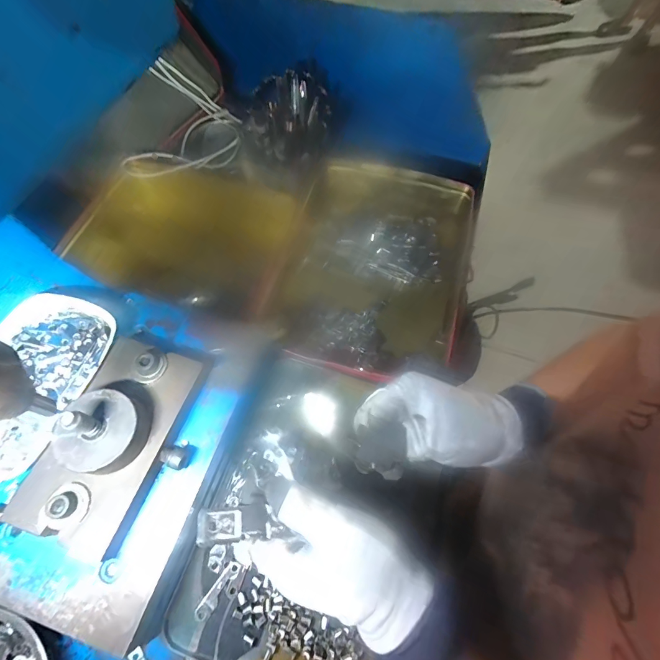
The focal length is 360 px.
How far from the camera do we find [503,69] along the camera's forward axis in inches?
79.51

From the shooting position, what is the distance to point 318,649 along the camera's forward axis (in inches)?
10.87

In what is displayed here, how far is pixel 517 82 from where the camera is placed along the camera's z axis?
1786 mm

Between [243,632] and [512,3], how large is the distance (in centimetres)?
278.4

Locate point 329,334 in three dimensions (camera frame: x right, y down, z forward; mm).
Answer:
(0, 6, 441)

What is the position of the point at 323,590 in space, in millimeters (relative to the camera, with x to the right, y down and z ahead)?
(-4, 161, 220)

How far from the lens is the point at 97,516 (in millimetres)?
253

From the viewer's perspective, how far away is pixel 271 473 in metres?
0.241

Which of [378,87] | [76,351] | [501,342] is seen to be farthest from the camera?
[501,342]

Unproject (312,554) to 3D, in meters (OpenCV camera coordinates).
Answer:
(-0.011, 0.140, 0.222)

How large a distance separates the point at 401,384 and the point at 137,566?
23.5cm

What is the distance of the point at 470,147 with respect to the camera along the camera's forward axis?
561 millimetres

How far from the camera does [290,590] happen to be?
0.220 m

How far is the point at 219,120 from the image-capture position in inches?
20.43

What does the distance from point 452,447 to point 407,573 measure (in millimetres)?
82

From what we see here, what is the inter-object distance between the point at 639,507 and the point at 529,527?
0.081 metres

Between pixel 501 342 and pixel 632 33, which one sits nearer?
pixel 501 342

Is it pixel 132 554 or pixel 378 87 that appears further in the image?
pixel 378 87

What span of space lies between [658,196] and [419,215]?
60.24 inches

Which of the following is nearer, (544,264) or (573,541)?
(573,541)

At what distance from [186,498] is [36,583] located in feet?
0.347

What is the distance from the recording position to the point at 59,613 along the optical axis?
0.794ft

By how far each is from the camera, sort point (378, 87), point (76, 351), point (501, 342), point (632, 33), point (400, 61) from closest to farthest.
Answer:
point (76, 351) < point (400, 61) < point (378, 87) < point (501, 342) < point (632, 33)
